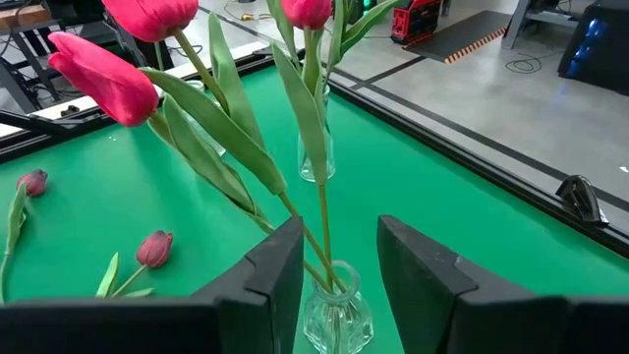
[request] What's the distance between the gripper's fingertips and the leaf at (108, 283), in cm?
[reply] ~36.8 cm
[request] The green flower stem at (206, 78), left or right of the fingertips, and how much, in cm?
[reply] 6.6 cm to the left
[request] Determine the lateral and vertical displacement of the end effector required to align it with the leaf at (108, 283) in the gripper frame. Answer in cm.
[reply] 24.5 cm to the left, then 18.9 cm down
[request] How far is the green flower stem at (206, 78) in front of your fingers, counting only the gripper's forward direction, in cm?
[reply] ~7.6 cm
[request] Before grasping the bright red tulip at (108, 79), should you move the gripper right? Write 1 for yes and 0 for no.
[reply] 0
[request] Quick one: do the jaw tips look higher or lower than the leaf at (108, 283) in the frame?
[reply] higher
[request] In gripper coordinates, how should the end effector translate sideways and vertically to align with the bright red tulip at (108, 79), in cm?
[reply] 9.8 cm to the left, then 4.6 cm up
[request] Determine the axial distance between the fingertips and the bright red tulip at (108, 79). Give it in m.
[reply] ~0.045 m
